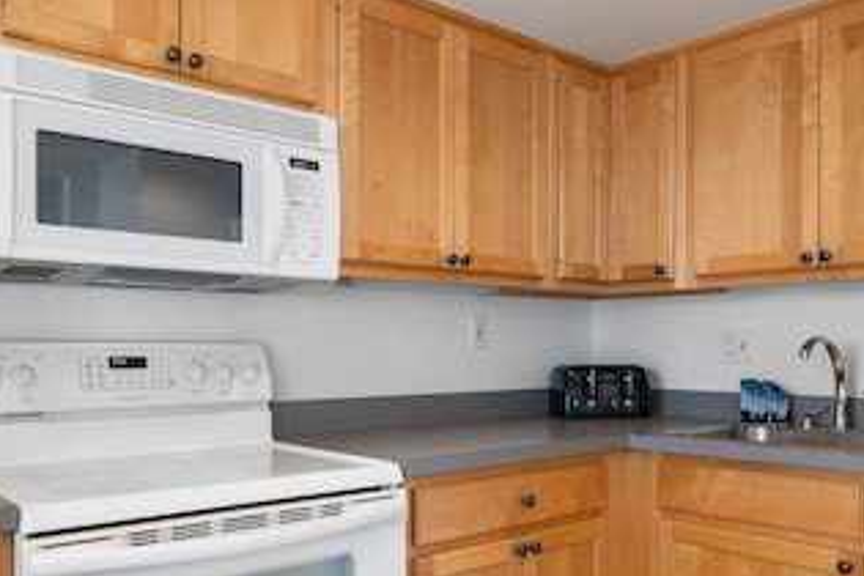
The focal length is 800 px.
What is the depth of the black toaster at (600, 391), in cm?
282.0
